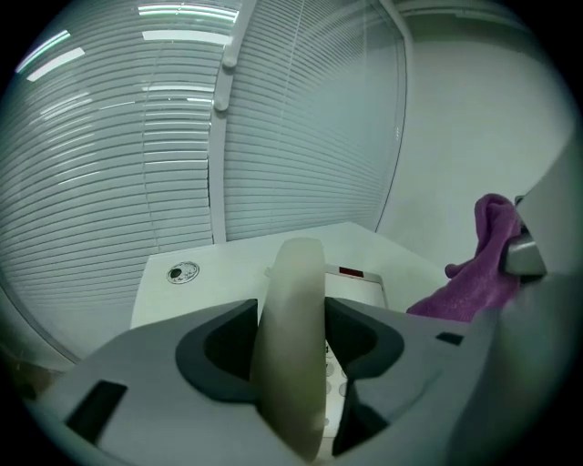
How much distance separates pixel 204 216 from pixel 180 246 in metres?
0.10

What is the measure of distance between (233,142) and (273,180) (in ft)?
0.50

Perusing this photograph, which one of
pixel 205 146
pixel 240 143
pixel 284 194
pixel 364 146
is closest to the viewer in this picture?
pixel 205 146

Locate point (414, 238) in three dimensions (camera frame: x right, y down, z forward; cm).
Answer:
(86.7, 4.3, 80.7)

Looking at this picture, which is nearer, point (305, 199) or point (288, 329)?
point (288, 329)

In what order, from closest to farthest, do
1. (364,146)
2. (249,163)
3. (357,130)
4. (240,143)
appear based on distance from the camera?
(240,143), (249,163), (357,130), (364,146)

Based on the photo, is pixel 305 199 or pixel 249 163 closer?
pixel 249 163

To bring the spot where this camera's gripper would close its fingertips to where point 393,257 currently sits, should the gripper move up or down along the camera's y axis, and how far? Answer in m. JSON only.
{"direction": "down", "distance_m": 0.031}

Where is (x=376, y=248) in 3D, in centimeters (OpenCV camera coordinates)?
(30.3, 5.5, 45.8)

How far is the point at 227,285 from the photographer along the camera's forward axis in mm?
227

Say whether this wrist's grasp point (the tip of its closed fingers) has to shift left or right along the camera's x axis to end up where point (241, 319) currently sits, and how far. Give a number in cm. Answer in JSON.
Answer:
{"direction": "left", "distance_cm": 3.8}

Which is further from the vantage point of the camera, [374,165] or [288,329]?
[374,165]

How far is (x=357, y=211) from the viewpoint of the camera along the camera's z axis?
2.430ft

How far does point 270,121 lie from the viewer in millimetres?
304

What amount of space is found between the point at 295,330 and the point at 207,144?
0.36m

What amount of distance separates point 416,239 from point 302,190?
0.93 m

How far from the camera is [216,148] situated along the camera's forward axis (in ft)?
0.81

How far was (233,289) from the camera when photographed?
221 millimetres

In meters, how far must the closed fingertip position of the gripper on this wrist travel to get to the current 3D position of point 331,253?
0.29

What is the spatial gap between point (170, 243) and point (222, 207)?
6.58 inches

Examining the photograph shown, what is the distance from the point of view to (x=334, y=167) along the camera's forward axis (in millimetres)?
501

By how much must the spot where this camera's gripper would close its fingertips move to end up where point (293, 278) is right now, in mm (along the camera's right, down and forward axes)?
(-8, -20, -12)

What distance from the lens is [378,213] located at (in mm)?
945

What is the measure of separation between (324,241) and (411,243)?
33.47 inches

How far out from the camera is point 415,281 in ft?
0.97

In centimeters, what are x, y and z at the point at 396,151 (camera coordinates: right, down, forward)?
(72.4, -57.4, 75.0)

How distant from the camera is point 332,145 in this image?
447 mm
